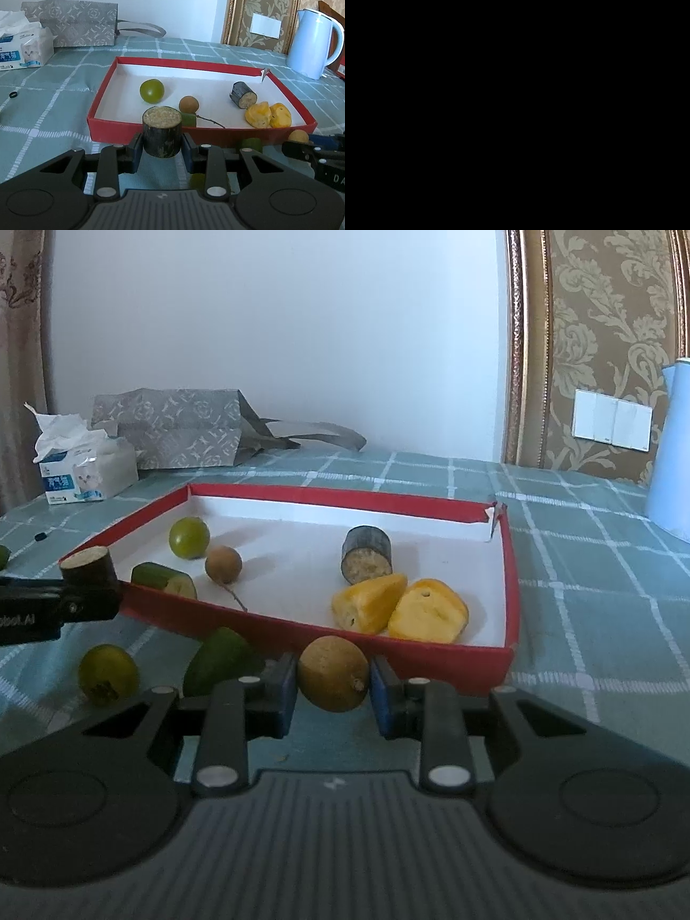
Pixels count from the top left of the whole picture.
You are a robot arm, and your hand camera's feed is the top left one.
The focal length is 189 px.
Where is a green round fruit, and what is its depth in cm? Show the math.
Pixel: (151, 91)
Endpoints: (139, 91), (164, 91)
Apparent size = 164 - 139 = 25 px
Physical size ≈ 3.5 cm
Depth = focal length × physical size / apparent size = 189 × 3.5 / 25 = 26.5 cm
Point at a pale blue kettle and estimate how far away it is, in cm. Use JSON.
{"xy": [313, 44], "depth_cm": 47.1}
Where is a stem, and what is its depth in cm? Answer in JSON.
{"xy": [210, 120], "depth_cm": 25.3}
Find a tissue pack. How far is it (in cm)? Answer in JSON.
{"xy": [22, 48], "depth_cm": 31.3}
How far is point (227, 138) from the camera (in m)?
0.202
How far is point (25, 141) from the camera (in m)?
0.178
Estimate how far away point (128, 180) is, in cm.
16.2
